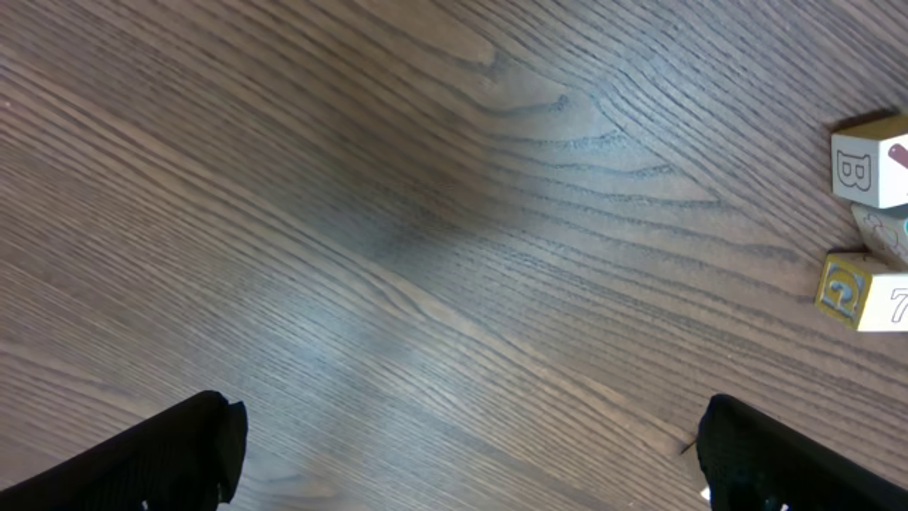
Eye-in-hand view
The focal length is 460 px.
Give me the side offset to the cube at x=868, y=144, measured from the fingertips.
=> 0.176 metres right.
Going 0.057 metres along the direction the fingers point: short of the cube at x=868, y=144 still? Write 1 for yes and 0 for no.
=> 1
Relative to the claw's center line in the wrist camera, how far up or down is the cube at x=868, y=144?
=> 0.030 metres up.
